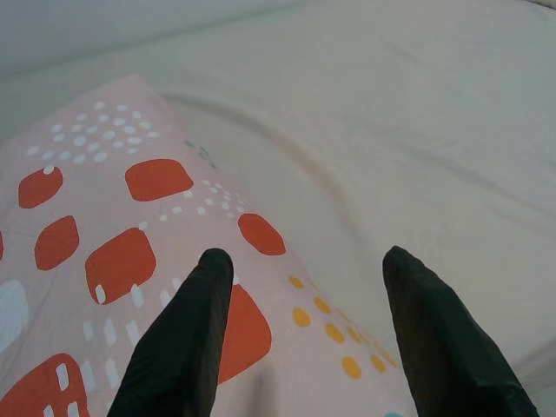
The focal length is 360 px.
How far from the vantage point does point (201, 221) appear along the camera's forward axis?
29.3cm

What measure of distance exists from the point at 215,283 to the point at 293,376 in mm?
159

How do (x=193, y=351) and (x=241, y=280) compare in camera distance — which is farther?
(x=241, y=280)

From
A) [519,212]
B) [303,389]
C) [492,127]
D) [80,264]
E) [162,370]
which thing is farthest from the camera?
[492,127]

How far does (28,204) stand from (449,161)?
50.7cm

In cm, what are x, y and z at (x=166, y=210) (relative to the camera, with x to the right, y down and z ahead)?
(-9.5, 0.3, 29.5)

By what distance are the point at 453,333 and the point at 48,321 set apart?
10.30 inches

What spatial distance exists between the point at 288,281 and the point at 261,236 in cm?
5.4

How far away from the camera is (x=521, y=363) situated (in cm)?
34.4

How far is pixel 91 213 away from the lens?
0.967 ft

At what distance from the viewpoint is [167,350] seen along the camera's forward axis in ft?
0.214

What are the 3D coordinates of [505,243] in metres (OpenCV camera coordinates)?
(0.267, 0.043, 0.421)

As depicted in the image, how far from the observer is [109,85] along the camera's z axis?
1.459 ft

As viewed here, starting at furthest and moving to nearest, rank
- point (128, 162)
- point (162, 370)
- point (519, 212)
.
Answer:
point (519, 212) → point (128, 162) → point (162, 370)

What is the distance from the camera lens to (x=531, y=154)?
1.662 ft

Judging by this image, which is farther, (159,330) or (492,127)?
(492,127)

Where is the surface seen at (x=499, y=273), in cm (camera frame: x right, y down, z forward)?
(24.7, 7.4, 39.8)

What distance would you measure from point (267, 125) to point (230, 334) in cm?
40.3

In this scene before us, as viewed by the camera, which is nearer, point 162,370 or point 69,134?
point 162,370

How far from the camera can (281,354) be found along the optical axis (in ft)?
0.741

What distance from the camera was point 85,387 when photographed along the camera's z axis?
21.2 cm

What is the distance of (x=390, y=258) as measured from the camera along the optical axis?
4.13 inches

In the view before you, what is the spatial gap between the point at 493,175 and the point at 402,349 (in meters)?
0.481
